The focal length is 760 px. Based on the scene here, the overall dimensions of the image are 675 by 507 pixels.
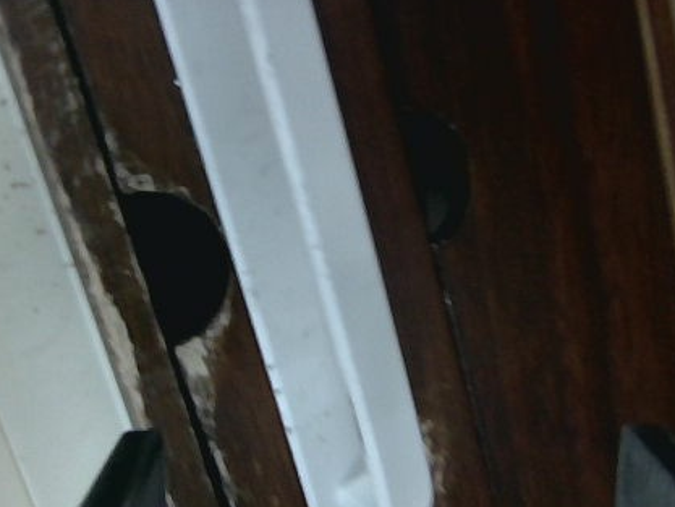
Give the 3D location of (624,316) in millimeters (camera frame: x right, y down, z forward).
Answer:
(98, 22, 259)

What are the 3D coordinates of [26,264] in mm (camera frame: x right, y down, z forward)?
(-73, 3, 179)

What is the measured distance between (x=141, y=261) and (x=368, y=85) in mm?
79

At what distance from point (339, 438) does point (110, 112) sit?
0.328ft

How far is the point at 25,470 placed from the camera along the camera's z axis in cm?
18.3

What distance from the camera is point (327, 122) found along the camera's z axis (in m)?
0.165

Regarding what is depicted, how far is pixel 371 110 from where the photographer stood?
211 millimetres

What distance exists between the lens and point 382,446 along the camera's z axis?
0.576 feet

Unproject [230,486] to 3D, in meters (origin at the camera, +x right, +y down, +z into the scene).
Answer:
(-0.028, 0.062, 0.202)

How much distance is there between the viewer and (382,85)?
0.212m

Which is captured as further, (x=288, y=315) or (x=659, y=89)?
(x=659, y=89)

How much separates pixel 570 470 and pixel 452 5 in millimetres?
156

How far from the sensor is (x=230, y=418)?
7.85 inches

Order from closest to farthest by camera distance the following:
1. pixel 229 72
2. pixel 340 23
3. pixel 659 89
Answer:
pixel 229 72, pixel 340 23, pixel 659 89

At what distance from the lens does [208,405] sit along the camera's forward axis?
197mm

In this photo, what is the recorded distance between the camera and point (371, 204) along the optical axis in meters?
0.214

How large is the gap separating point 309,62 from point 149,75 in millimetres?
45

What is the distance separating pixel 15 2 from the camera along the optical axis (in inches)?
6.65

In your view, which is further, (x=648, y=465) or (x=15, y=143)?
(x=15, y=143)

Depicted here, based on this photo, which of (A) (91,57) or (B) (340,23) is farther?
(B) (340,23)

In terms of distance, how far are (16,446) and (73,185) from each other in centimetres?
6.4

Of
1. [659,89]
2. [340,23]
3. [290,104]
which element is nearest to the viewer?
[290,104]

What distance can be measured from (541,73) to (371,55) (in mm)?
59
